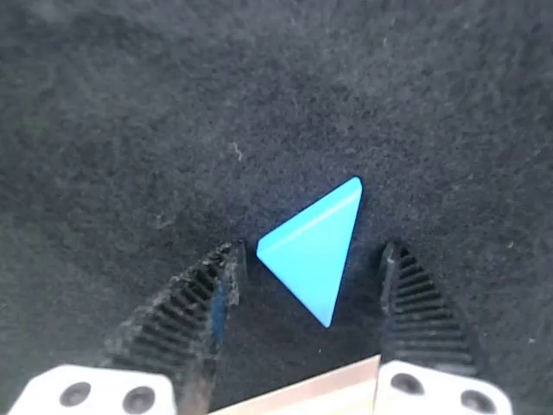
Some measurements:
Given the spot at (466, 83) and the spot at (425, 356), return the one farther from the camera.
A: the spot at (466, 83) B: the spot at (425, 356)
A
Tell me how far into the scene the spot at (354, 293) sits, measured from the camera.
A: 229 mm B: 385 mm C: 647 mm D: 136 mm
D
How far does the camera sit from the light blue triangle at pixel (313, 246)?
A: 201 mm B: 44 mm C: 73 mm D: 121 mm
D
